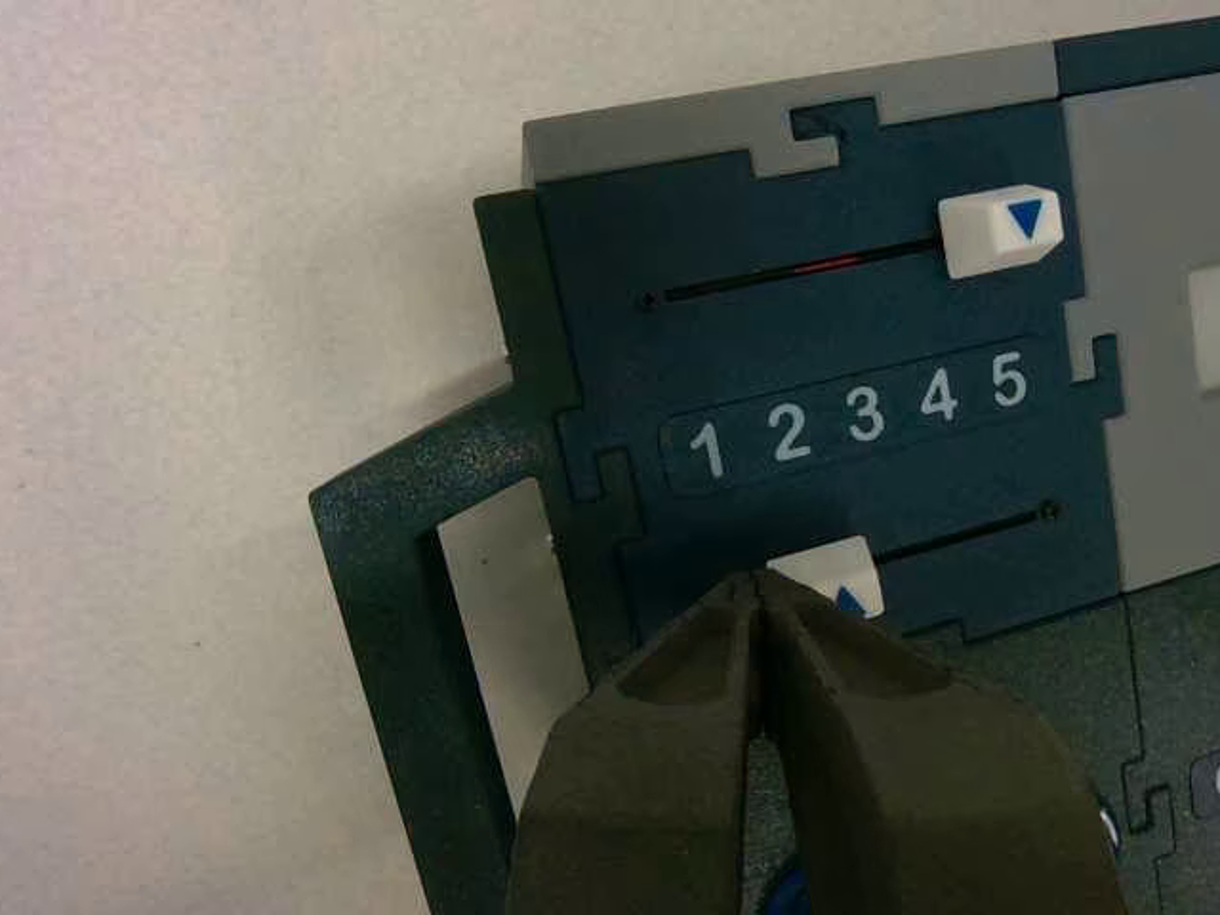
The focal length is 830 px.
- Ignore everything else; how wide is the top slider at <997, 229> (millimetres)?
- 13 millimetres, roughly.
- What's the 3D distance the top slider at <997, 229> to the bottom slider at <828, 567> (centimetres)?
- 6.4 centimetres or so.
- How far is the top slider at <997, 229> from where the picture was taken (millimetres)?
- Somewhere near 137 millimetres.
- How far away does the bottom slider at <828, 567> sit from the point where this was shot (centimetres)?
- The bottom slider at <828, 567> sits about 14.7 centimetres away.
